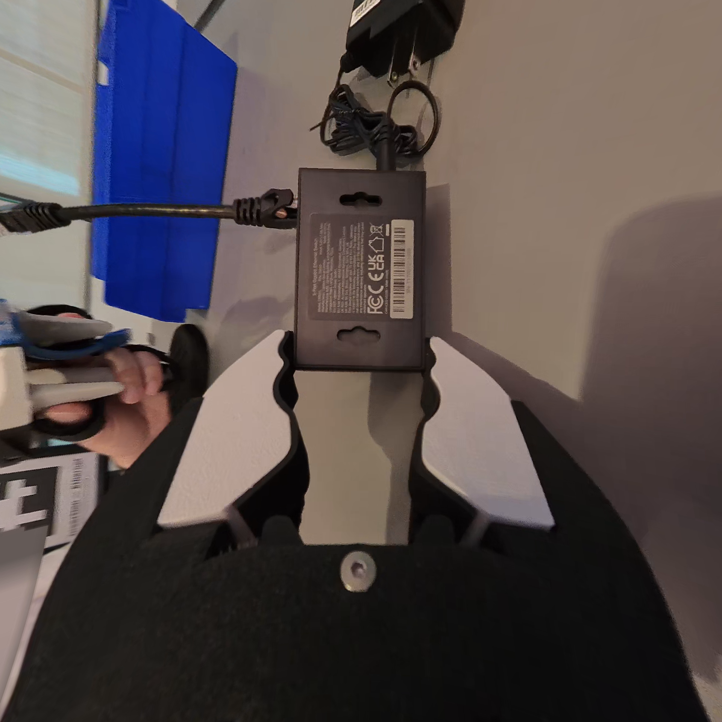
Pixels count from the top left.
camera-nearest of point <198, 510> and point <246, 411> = Point <198, 510>.
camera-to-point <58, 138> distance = 194.7 cm.
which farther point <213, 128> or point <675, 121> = Point <213, 128>.
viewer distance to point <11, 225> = 14.7 cm.
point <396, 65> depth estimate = 14.7 cm.
